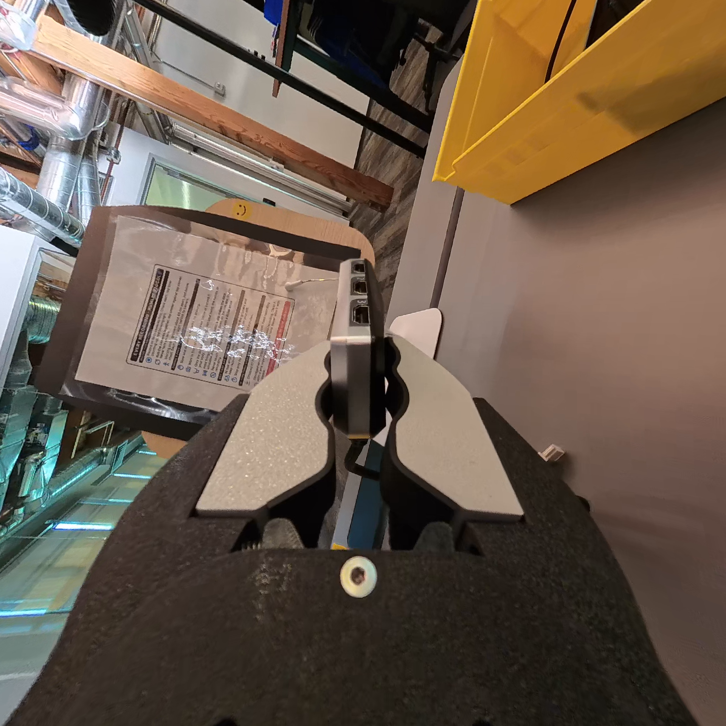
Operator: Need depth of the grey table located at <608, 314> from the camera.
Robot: 23.5 cm.
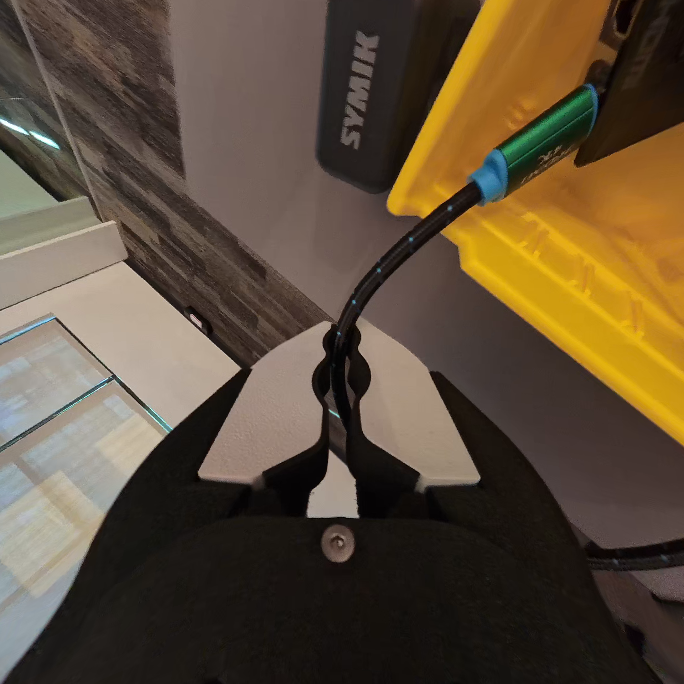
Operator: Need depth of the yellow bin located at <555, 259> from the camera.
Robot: 11.3 cm.
